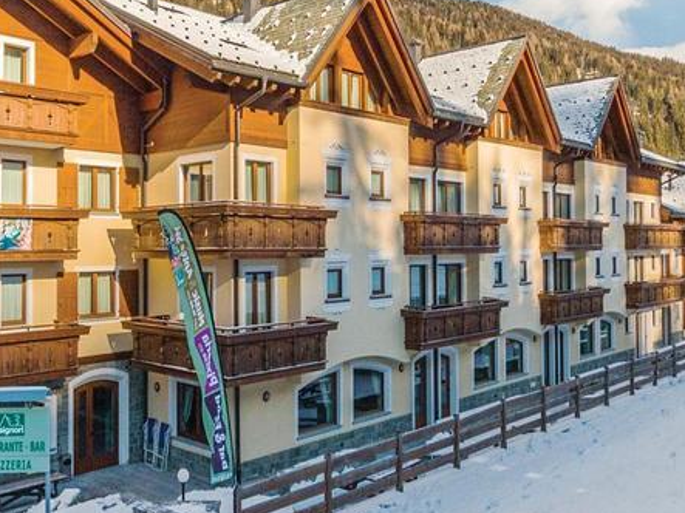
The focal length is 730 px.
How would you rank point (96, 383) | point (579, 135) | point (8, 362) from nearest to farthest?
point (8, 362) → point (96, 383) → point (579, 135)

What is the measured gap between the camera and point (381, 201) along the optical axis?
895 inches

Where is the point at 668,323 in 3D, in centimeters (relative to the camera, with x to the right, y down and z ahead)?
(1838, 366, 4423)

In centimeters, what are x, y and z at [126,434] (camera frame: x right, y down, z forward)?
(-590, 480, 1967)

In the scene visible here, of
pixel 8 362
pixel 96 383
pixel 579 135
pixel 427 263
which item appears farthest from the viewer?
pixel 579 135

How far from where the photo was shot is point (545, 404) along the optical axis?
23474 millimetres

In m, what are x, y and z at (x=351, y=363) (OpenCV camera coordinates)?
(0.20, 3.16, 22.26)

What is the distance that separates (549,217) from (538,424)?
11.3 m

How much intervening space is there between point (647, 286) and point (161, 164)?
27.2m

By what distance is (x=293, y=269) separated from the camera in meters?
20.1

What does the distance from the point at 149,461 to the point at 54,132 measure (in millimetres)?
9240

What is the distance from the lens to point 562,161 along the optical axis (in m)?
32.7

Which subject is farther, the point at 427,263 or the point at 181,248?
the point at 427,263

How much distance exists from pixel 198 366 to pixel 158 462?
466 cm

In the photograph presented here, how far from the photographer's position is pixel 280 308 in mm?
20055

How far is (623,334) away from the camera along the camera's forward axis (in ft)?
124

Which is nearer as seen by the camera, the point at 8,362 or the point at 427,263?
the point at 8,362

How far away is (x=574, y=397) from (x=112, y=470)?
14555mm

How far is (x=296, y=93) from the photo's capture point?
64.5ft

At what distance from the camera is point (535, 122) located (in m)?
29.8

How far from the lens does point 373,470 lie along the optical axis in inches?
712

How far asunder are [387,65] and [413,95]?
1.27 metres

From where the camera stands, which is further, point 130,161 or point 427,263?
point 427,263
